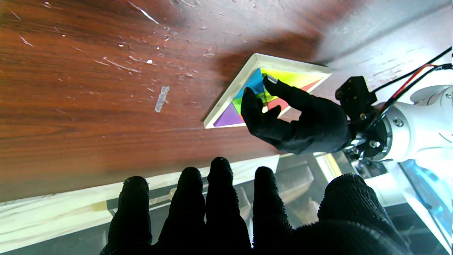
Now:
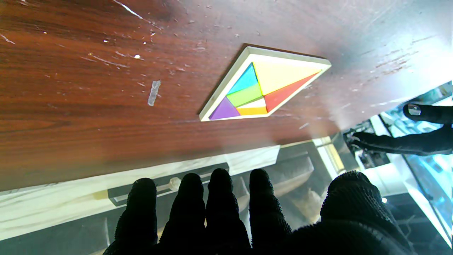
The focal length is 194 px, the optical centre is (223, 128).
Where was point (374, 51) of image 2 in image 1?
[371, 60]
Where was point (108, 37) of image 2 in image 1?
[123, 41]
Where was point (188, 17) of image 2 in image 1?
[202, 23]
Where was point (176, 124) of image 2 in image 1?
[180, 131]
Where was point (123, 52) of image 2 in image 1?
[136, 57]
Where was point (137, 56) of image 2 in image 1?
[149, 60]
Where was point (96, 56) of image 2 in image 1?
[110, 60]
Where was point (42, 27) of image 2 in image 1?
[62, 30]
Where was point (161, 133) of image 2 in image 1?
[165, 141]
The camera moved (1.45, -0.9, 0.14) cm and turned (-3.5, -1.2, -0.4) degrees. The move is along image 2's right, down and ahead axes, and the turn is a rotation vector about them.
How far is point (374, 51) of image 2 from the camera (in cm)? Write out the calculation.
In image 1: (371, 60)
Lens distortion: small
Without the rotation = (371, 60) rotated by (3.5, 1.2, 0.4) degrees = (382, 46)
Parallax in x = 382 − 374 = 8 px, too small to triangulate
Depth ≈ 31.4 cm
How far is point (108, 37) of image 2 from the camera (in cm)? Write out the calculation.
In image 1: (123, 41)
Lens distortion: small
Without the rotation = (123, 41) rotated by (3.5, 1.2, 0.4) degrees = (126, 27)
Parallax in x = 126 − 108 = 18 px
Pixels from centre = 126 − 223 = -97 px
Depth = (focal length × move right − pixels from centre × move ahead) / parallax = (194 × 1.45 − (-97) × 0.14) / 18 = (281.3 − (-13.58)) / 18 = 294.88 / 18 = 16.4 cm
